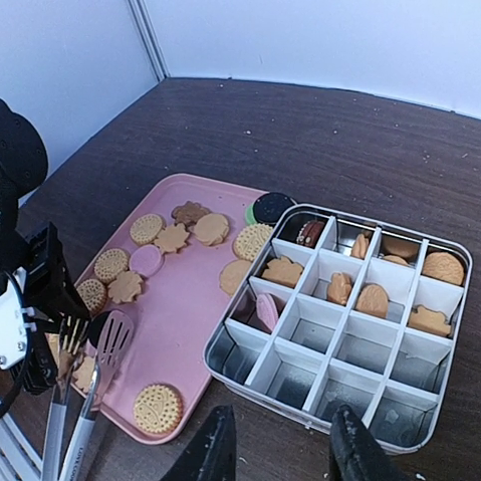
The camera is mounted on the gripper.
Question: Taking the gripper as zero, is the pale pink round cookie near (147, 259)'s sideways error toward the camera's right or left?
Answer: left

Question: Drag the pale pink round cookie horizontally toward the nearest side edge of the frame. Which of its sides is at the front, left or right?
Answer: left

